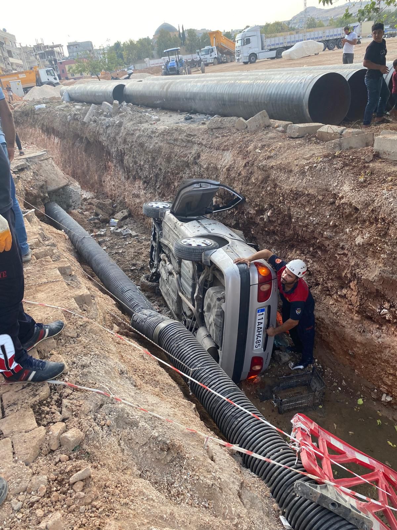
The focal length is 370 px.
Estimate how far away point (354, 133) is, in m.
5.449
